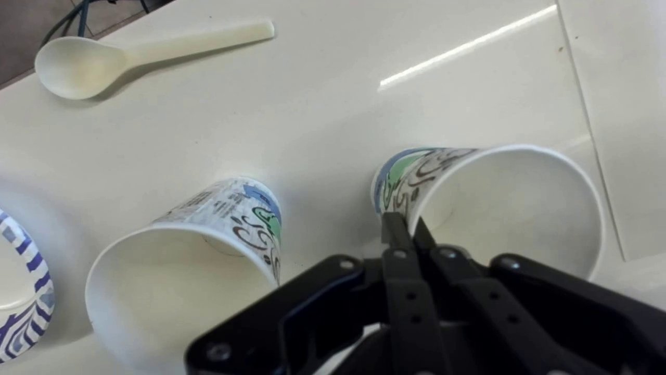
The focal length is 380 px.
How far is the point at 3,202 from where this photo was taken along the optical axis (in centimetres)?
27.6

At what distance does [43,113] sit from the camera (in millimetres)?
256

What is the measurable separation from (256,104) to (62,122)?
5.18 inches

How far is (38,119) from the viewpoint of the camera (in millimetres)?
257

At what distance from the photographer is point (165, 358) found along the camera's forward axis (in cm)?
19.3

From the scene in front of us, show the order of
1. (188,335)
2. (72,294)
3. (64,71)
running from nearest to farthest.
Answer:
(188,335)
(64,71)
(72,294)

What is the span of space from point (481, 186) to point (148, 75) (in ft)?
0.715

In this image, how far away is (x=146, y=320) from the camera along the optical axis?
0.202m

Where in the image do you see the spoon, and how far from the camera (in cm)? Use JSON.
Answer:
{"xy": [78, 67], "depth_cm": 23.7}

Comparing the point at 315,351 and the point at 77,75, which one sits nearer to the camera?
the point at 315,351

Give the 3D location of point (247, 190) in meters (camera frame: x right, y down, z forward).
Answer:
(-0.055, 0.000, 0.238)

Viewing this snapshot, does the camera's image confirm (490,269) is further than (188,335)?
No

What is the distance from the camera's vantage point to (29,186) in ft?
0.894

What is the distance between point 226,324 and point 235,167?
0.615 feet

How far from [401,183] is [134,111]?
0.188 metres

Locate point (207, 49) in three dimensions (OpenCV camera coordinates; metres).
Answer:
(-0.081, -0.089, 0.241)

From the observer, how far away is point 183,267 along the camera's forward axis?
249mm

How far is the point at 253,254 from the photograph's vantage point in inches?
6.51

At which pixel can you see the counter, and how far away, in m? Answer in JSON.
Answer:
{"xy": [323, 119], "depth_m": 0.260}
